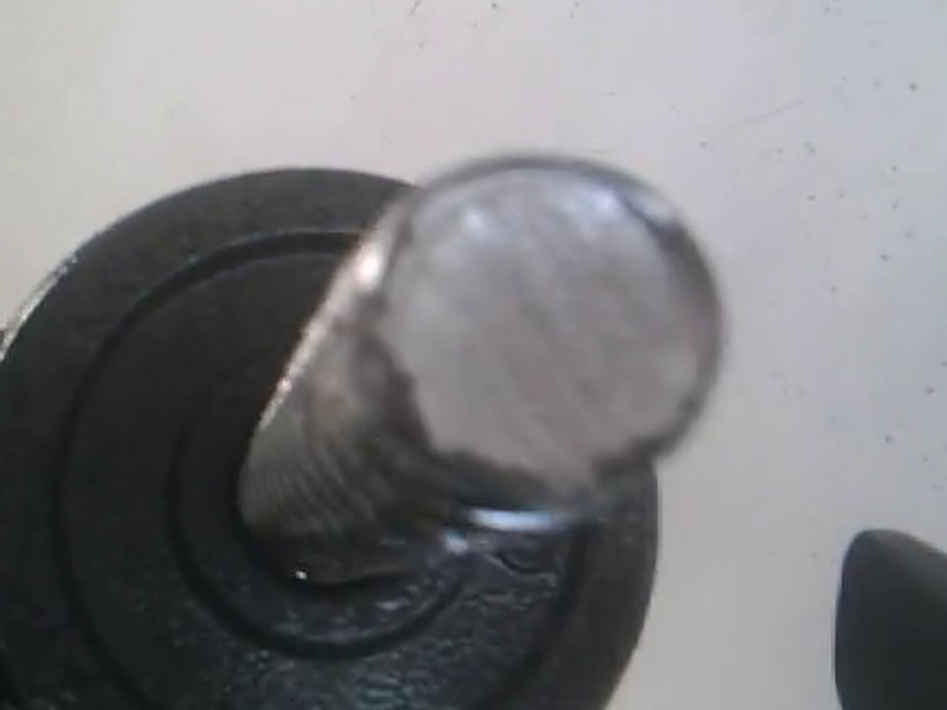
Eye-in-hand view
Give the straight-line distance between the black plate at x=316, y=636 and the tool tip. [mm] The black plate at x=316, y=636 is 23 millimeters away.
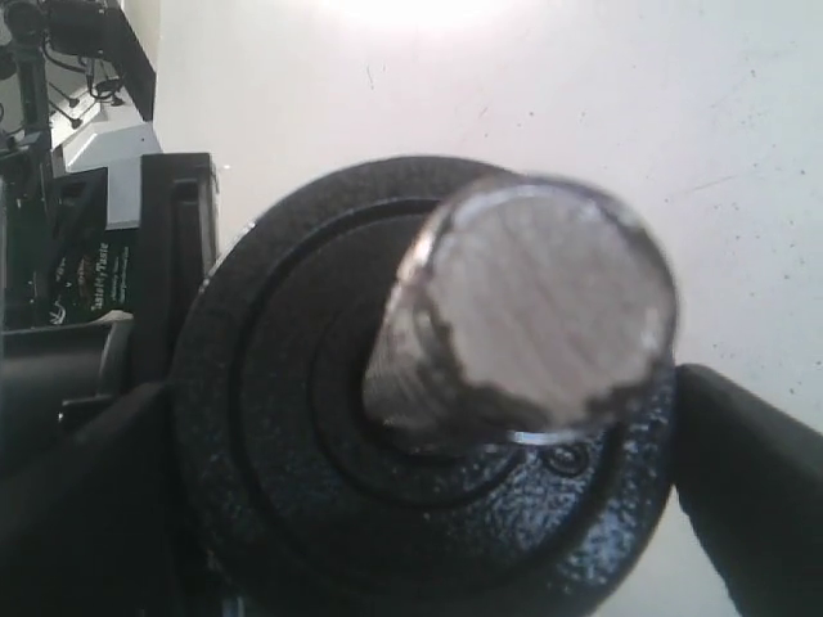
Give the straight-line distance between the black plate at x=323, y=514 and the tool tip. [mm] The black plate at x=323, y=514 is 28 millimeters away.
